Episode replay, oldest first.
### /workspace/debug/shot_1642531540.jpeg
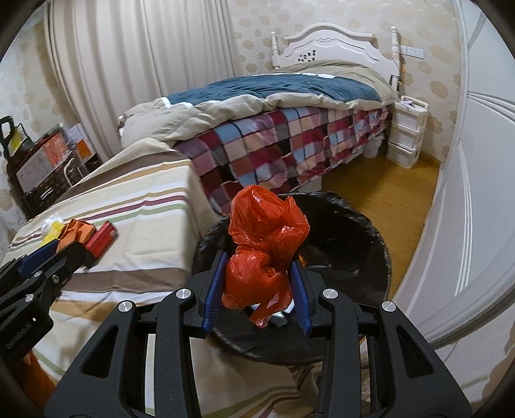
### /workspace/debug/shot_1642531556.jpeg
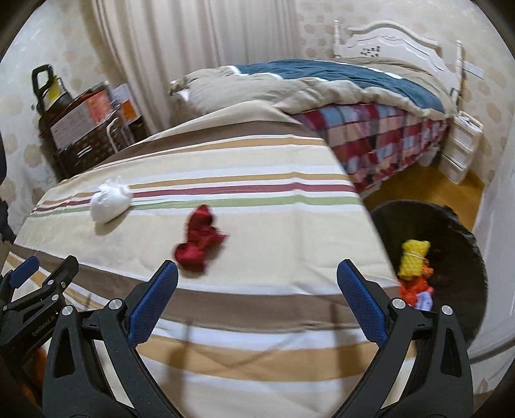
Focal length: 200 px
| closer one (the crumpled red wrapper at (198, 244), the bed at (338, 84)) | the crumpled red wrapper |
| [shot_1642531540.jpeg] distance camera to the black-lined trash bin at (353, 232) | 29.1 centimetres |
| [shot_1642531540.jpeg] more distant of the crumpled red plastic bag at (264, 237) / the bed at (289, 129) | the bed |
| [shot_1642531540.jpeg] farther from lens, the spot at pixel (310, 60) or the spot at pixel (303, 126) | the spot at pixel (310, 60) |
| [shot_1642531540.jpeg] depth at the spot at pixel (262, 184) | 68.8 centimetres |
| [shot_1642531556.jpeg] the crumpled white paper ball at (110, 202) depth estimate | 18.9 centimetres |
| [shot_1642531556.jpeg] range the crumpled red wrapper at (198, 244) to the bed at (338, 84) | 51.8 centimetres |
